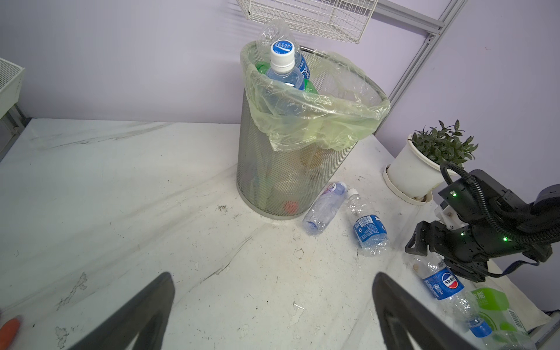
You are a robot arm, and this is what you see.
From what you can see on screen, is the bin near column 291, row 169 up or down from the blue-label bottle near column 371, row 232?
up

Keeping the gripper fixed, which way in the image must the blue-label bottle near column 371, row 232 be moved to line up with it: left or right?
left

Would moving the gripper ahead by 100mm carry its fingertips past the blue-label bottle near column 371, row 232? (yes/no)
no

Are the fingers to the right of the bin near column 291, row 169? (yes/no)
no

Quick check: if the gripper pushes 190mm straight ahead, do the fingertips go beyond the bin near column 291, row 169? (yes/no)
no

